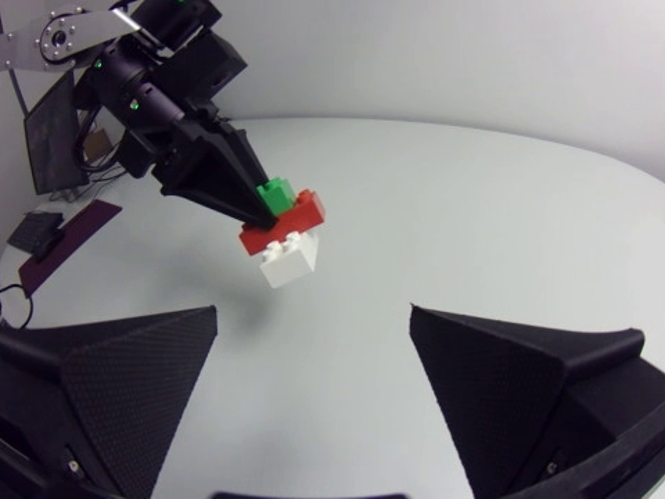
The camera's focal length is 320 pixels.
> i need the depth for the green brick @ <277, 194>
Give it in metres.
Close to 0.216 metres.
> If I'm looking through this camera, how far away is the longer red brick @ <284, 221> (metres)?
Close to 0.223 metres.
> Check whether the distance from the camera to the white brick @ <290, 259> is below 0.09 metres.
No
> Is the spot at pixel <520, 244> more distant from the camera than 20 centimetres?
Yes
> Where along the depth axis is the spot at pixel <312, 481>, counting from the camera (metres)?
About 0.207 metres.
